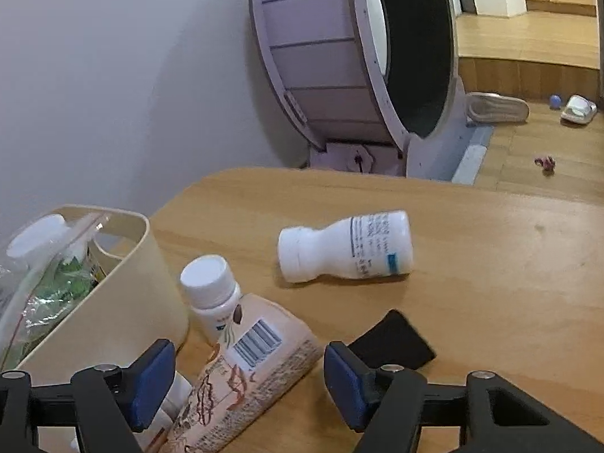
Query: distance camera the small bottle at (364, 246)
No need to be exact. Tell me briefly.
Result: Relative to the camera, the small bottle at (364, 246) sits at a depth of 21 cm.
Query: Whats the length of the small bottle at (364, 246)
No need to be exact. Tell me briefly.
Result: The object referred to as the small bottle at (364, 246) is roughly 7 cm long.
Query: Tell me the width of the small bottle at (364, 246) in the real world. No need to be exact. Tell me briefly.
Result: The small bottle at (364, 246) measures 3 cm across.
